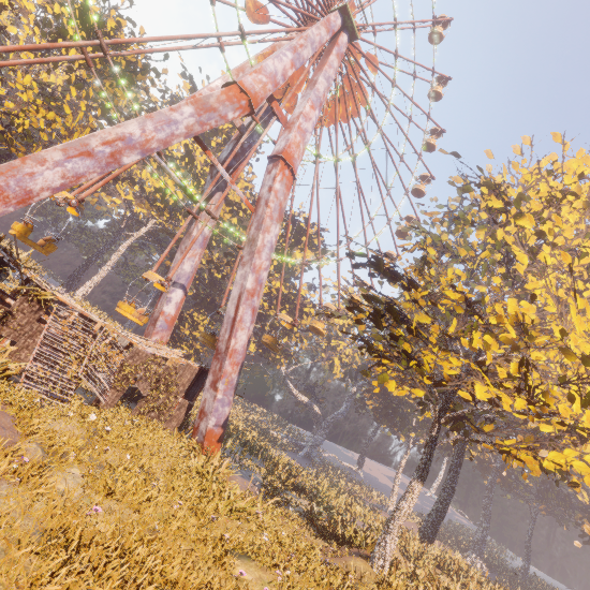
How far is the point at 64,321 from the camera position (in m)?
13.3

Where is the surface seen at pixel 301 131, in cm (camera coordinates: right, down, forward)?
(38, -960, 1969)

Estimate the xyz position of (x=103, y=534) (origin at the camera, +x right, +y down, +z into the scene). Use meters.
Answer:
(-4.26, 5.29, 7.76)

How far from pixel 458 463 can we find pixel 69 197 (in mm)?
32212

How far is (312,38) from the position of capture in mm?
19729

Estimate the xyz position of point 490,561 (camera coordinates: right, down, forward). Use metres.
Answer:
(25.15, 34.18, 45.87)

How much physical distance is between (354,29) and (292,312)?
3134cm

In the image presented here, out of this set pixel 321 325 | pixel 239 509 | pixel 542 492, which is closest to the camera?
pixel 239 509

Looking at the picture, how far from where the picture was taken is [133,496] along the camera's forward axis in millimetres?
9660

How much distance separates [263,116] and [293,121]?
497 cm

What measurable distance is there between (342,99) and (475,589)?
1336 inches

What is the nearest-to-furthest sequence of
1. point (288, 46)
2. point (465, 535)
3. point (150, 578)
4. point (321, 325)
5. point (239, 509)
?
point (150, 578) → point (239, 509) → point (288, 46) → point (321, 325) → point (465, 535)

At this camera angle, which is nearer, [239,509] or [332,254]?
[239,509]

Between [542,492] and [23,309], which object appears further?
[542,492]

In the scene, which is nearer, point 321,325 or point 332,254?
point 321,325

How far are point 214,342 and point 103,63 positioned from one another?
19.2 metres

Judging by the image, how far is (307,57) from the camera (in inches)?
774

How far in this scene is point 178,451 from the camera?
1637 centimetres

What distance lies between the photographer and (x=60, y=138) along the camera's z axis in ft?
76.4

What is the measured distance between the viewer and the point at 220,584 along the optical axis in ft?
25.8

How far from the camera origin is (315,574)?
38.4 ft

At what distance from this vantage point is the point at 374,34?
97.3ft

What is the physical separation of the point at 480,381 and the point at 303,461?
46.2 m
